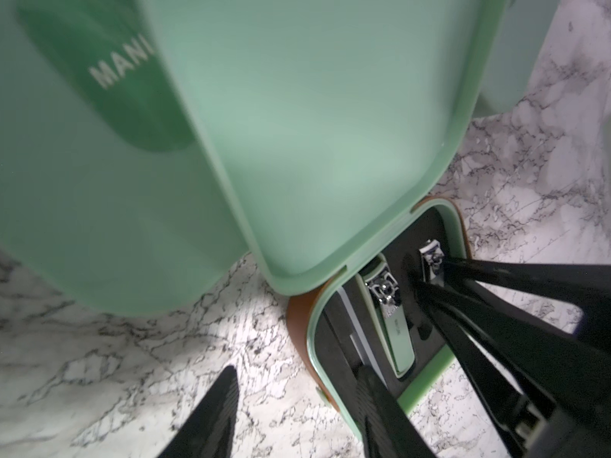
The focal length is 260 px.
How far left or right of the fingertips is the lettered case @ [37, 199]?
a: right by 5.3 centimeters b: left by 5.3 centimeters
b
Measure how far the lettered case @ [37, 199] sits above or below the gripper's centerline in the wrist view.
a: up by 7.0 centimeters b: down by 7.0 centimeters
a
